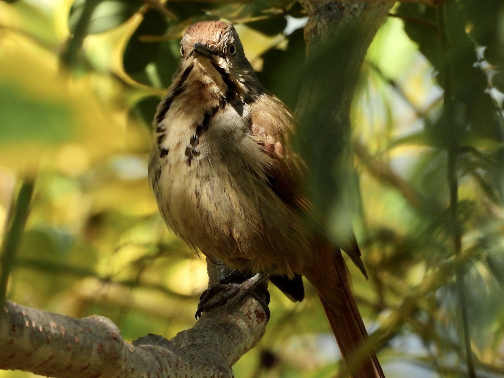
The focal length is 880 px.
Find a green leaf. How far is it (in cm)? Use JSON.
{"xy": [151, 53], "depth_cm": 34.1}
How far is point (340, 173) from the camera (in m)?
0.18
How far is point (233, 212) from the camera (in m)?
0.34
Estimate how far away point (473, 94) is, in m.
0.18
